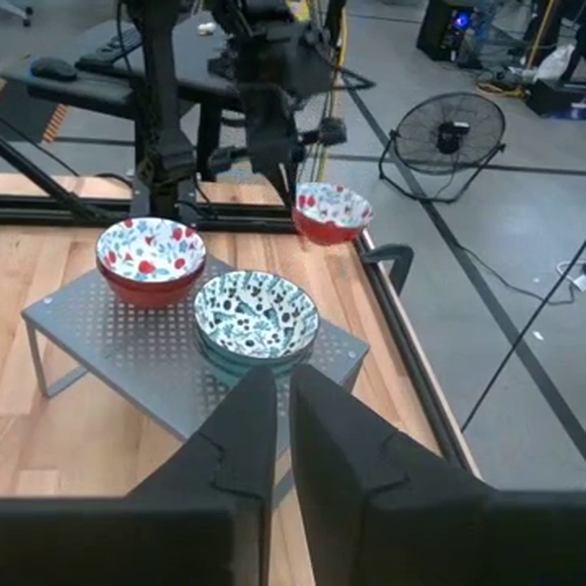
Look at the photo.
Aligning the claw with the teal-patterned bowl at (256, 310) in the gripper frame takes 0.009 m to the right and 0.134 m down.
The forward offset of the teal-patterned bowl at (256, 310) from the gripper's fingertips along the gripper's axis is 0.372 m.
